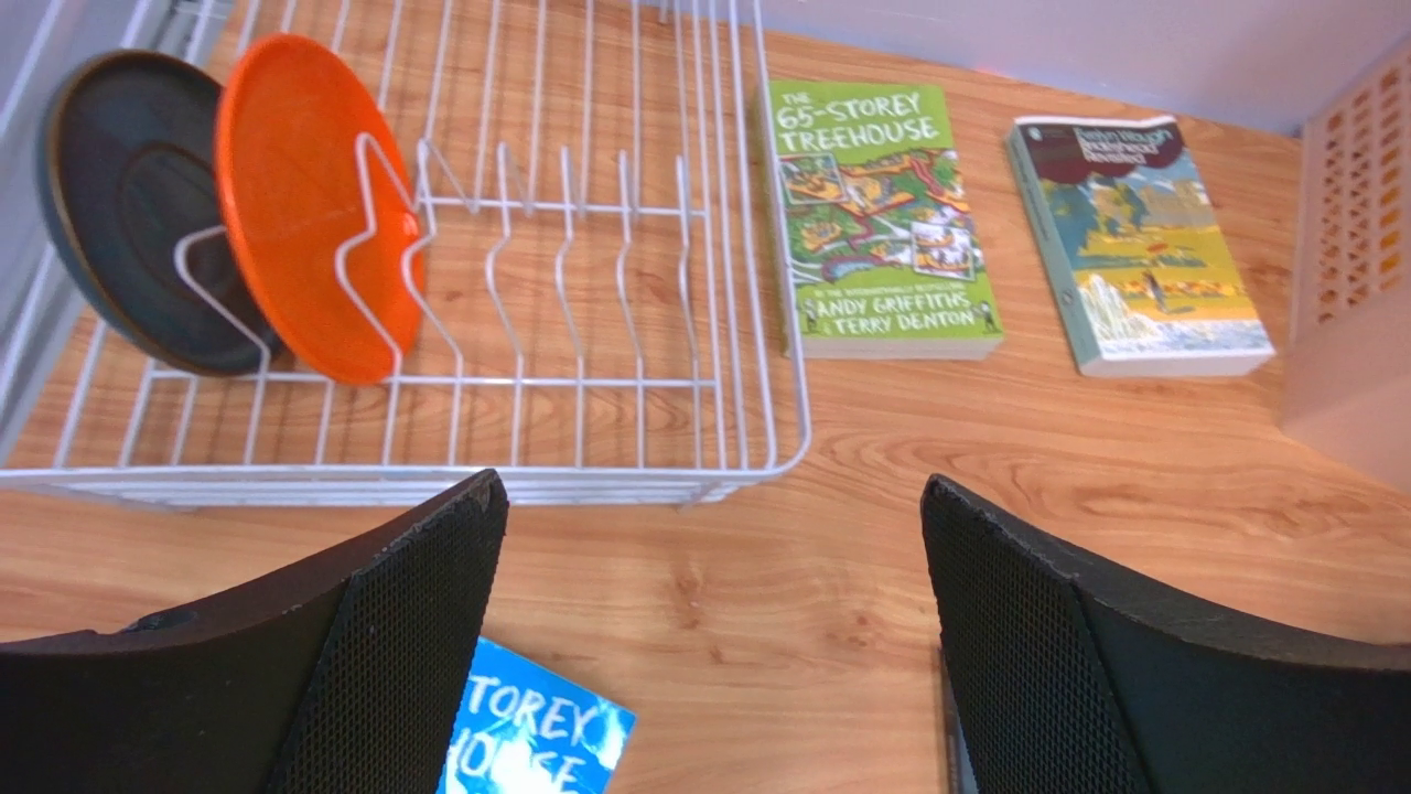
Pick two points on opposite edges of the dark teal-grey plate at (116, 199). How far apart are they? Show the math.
Actual size ≈ 12.3 cm
Edge pixels: (115, 52), (162, 360)
Size in the image = √((162 − 115)² + (360 − 52)²) = 312 px
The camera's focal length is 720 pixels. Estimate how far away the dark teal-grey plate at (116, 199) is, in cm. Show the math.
Distance from the camera = focal length × actual size / size in the image = 720 × 12.3 / 312 = 28.4 cm
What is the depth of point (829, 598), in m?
0.370
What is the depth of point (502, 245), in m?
0.417
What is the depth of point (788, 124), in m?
0.463
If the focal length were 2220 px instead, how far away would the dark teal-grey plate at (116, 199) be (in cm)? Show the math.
Distance from the camera = focal length × actual size / size in the image = 2220 × 12.3 / 312 = 87.5 cm
